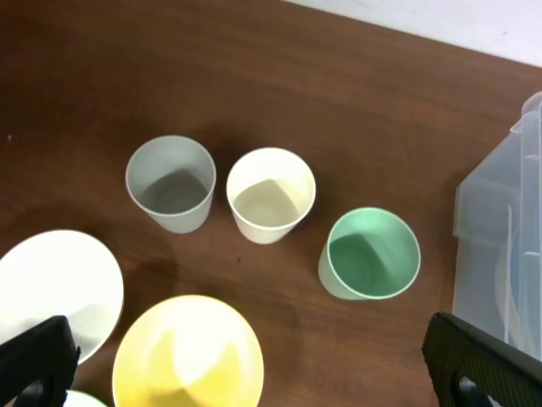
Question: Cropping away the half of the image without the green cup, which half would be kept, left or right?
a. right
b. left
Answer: a

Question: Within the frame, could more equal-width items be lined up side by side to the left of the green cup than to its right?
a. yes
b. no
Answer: a

